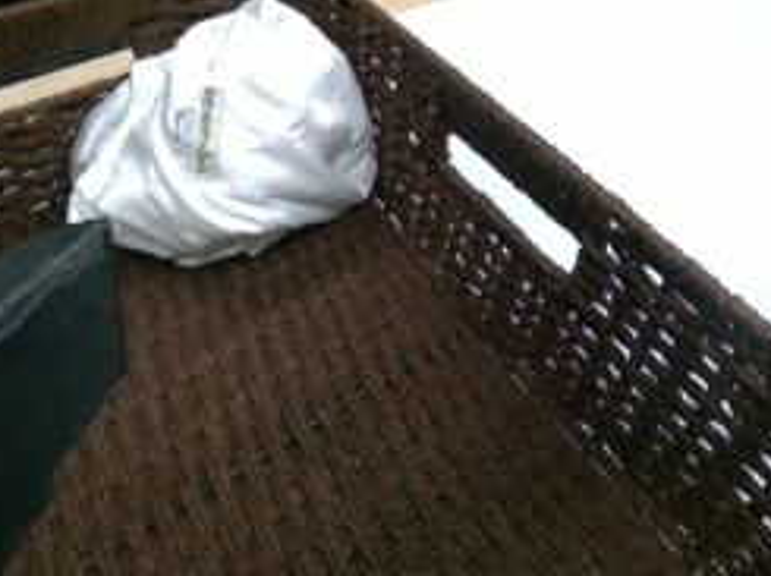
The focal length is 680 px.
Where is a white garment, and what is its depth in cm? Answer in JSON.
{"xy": [225, 149], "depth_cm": 29.4}
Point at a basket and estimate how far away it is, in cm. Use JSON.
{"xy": [410, 401], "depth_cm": 29.1}
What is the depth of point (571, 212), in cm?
23.3
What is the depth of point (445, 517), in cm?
25.9
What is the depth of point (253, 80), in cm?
29.6
